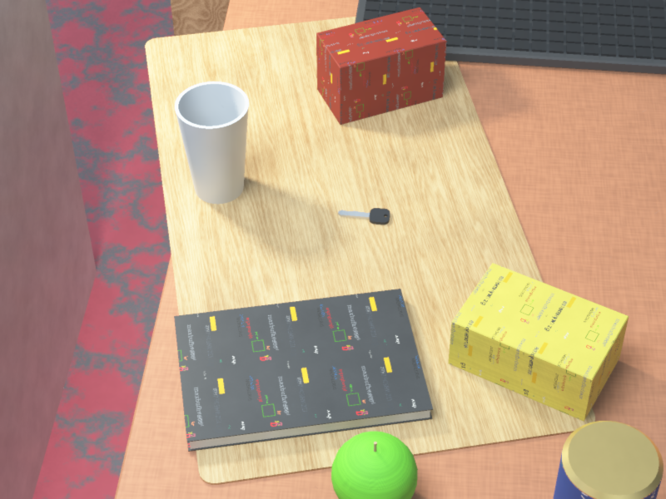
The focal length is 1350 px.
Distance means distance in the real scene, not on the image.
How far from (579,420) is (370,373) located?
7.14 inches

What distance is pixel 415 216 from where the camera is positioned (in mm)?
1327

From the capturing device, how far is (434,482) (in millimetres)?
1108

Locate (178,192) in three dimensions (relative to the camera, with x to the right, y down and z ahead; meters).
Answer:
(-0.155, -0.057, 1.354)

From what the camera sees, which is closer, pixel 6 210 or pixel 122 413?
pixel 6 210

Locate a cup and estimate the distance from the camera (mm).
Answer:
(215,144), 1275 mm

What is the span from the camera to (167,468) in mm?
1120

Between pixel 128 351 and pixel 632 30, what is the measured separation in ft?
3.539

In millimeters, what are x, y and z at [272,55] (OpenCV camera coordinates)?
(-67, -217, 1512)

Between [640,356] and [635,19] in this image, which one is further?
[635,19]

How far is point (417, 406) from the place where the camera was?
1.143m

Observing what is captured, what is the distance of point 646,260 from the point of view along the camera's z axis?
1.286m

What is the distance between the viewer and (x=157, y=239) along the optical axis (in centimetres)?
243.5

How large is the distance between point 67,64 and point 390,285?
170.4 centimetres

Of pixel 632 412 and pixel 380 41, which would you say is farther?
pixel 380 41

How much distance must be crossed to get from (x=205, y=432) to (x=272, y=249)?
0.771 feet

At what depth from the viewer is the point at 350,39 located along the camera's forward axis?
1405 millimetres

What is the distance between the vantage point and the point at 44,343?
2.065m
